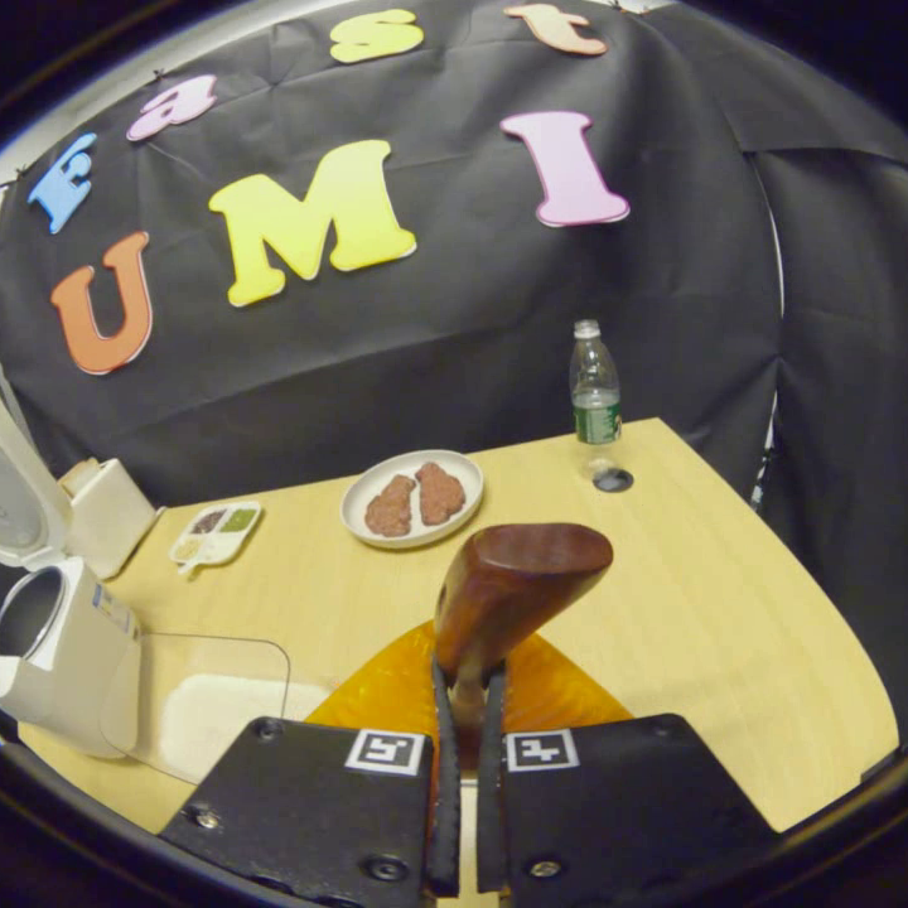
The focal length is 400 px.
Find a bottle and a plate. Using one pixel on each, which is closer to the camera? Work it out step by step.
Bottle: pixel (592, 376), depth ≈ 45.3 cm
Plate: pixel (457, 464), depth ≈ 60.2 cm
Comparison: 45.3 < 60.2
Closer: bottle
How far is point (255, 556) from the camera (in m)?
0.519
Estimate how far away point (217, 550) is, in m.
0.527
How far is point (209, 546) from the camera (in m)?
0.539
